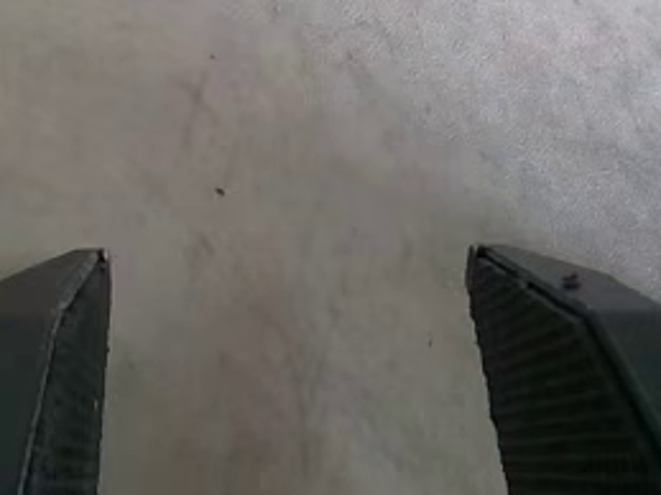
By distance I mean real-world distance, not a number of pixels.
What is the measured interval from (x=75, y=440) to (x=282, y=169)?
0.059 m

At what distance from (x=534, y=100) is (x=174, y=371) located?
11.3cm

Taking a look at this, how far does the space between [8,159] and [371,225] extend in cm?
5.5

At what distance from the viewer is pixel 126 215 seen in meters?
0.118

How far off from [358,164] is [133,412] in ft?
0.205

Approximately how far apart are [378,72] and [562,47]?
65 millimetres

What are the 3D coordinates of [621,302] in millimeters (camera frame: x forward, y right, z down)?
(90, 24, 4)

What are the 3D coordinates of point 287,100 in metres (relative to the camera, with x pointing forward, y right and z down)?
(0.149, -0.007, -0.022)

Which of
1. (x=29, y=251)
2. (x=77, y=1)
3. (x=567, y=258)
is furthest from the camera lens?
(x=567, y=258)

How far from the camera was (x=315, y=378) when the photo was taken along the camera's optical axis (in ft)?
0.403

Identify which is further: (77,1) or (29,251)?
(77,1)

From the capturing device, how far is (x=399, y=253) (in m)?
0.147

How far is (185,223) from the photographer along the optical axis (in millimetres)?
123

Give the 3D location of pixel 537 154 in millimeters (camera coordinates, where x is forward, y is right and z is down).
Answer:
(187, 36, -17)

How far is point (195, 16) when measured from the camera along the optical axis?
14.7cm

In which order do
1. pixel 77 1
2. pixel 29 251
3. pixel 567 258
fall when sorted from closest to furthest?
pixel 29 251 < pixel 77 1 < pixel 567 258

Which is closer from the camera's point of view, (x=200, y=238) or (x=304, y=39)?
(x=200, y=238)

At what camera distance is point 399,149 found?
16.1 centimetres

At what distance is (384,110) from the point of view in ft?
0.539

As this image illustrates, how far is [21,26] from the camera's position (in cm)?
12.4

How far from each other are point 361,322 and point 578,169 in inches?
3.01

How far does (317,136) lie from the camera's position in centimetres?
15.0
